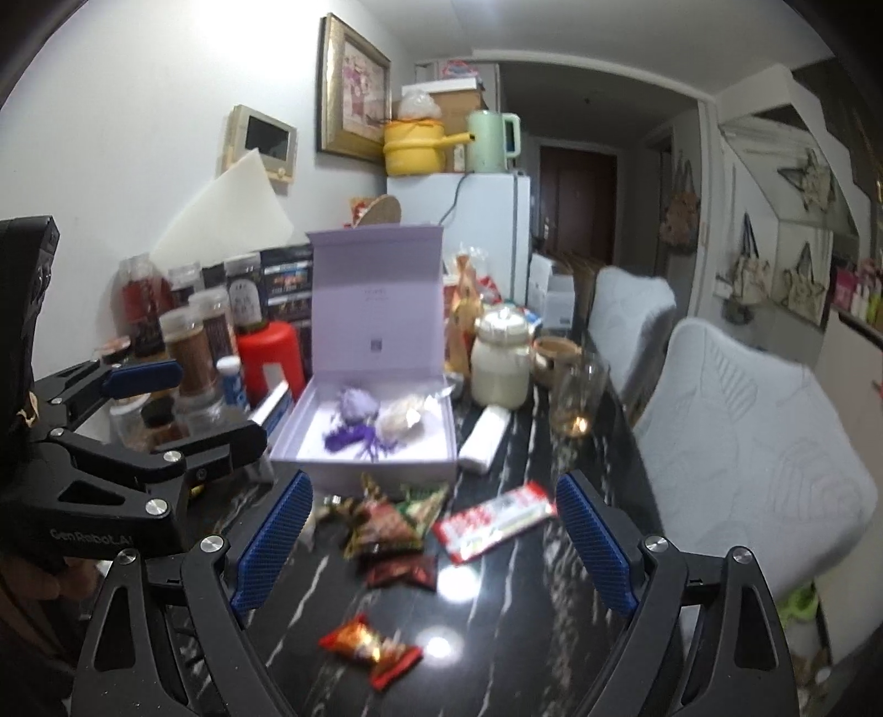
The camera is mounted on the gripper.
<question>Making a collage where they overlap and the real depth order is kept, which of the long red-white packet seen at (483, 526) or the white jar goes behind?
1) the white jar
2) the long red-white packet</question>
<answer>1</answer>
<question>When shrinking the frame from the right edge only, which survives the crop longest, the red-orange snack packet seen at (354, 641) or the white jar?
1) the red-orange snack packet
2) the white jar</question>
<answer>1</answer>
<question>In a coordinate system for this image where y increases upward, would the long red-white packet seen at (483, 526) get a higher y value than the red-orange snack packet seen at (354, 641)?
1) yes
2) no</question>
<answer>1</answer>
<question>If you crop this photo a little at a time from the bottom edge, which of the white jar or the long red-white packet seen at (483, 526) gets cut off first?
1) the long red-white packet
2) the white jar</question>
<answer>1</answer>
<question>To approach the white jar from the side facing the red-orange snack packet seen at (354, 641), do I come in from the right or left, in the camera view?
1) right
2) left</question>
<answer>2</answer>
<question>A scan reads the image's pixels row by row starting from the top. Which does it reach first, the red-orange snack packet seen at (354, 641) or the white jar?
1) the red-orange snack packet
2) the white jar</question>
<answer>2</answer>
